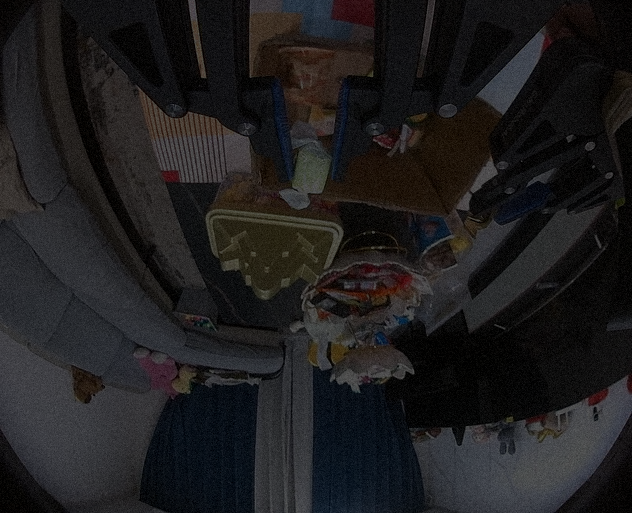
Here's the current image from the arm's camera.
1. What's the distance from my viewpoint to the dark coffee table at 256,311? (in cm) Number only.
82.2
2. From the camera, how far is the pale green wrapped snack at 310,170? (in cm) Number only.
11.6
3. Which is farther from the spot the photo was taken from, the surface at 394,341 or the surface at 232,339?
surface at 394,341
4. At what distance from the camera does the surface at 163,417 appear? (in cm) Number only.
165.1
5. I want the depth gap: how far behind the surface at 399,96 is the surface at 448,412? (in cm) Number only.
133.9
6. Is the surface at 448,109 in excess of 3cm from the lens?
Yes.
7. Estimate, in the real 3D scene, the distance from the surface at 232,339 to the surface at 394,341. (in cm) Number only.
146.9
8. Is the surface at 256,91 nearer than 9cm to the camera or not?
Yes.
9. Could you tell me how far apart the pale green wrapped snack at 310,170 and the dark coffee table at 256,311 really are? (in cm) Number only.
78.6
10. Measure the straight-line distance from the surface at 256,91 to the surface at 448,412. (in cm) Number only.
229.2
